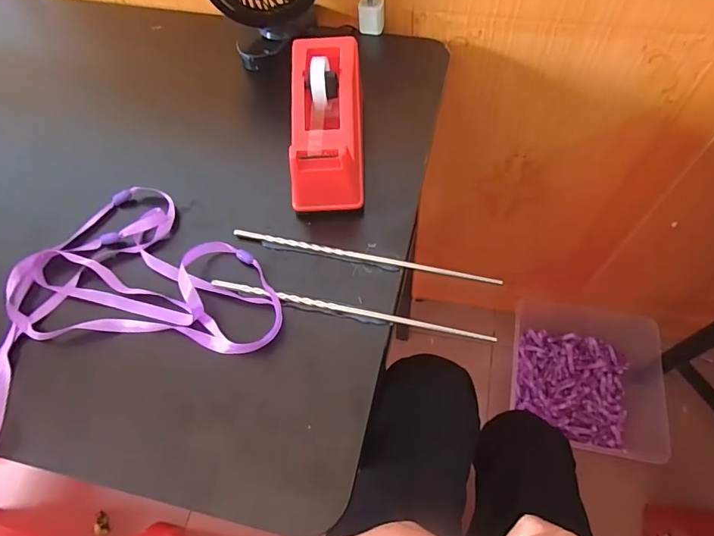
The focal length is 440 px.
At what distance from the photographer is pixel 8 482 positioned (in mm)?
1195

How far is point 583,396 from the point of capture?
3.165 feet

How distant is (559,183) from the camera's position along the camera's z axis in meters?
0.706

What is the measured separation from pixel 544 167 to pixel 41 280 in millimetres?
649

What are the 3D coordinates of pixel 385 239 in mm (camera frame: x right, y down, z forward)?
(24, -24, 373)

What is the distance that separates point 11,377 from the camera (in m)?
0.343

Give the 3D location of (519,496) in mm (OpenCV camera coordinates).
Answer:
(224, 313, 596)

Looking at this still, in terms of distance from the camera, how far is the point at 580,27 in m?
0.479

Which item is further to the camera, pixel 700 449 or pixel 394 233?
pixel 700 449

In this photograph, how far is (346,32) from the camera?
524 mm

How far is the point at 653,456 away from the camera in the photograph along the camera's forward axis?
2.796ft

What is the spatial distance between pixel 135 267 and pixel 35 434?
5.56 inches

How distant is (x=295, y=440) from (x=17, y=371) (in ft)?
0.730

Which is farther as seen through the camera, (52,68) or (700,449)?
(700,449)

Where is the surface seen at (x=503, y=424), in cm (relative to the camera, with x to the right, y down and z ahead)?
(21.1, 22.4, 62.4)

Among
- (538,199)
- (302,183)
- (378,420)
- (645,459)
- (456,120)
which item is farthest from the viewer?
(645,459)

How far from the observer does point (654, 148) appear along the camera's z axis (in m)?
0.600

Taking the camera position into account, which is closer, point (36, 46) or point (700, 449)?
point (36, 46)

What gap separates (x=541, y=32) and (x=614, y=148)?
222mm

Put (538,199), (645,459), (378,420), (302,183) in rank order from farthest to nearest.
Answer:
1. (645,459)
2. (538,199)
3. (378,420)
4. (302,183)

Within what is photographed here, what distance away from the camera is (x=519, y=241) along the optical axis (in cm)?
91.7

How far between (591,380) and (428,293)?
1.462 ft

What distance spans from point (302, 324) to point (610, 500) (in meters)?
1.098
